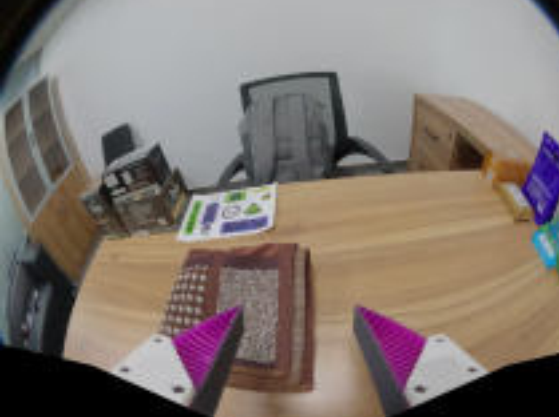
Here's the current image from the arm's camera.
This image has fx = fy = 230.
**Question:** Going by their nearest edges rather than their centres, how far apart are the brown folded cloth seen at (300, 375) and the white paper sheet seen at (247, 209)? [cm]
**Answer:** 11.4

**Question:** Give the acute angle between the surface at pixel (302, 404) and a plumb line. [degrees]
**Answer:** 90

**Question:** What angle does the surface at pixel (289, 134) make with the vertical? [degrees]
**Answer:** 35

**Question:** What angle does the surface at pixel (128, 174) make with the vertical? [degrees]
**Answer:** 5

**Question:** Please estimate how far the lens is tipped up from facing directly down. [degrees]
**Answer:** 50

